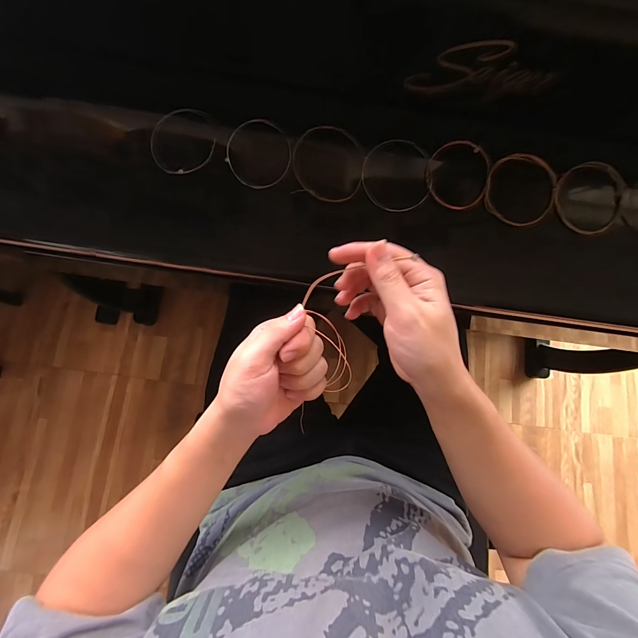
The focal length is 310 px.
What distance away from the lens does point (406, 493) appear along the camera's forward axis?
15.14 inches

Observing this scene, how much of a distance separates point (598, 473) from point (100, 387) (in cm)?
163.3

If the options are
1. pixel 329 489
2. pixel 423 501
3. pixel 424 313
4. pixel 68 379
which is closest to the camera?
pixel 424 313

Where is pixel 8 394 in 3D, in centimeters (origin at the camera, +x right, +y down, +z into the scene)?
(-101.0, 24.4, 100.3)

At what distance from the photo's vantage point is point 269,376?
0.231 m

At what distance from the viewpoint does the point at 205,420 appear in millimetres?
248

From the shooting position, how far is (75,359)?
40.05 inches

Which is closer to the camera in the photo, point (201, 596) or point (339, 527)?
point (201, 596)

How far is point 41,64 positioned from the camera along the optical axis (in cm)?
39.5

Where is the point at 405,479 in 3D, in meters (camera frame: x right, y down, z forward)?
(0.118, 0.219, 0.420)

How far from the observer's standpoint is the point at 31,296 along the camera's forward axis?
1.041 metres

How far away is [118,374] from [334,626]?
42.00 inches

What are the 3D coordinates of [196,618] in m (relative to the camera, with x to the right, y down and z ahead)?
(-0.082, 0.201, 0.207)

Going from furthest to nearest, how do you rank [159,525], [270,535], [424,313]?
[270,535] → [159,525] → [424,313]

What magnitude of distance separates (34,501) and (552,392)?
1.713 meters

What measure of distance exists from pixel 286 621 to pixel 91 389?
1084 millimetres

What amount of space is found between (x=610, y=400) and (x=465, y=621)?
1.224 metres

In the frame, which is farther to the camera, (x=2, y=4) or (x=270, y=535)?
(x=2, y=4)

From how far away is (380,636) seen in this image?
19.4 centimetres

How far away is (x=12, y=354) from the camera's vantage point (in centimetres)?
102.7

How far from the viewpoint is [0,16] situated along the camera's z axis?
0.346m
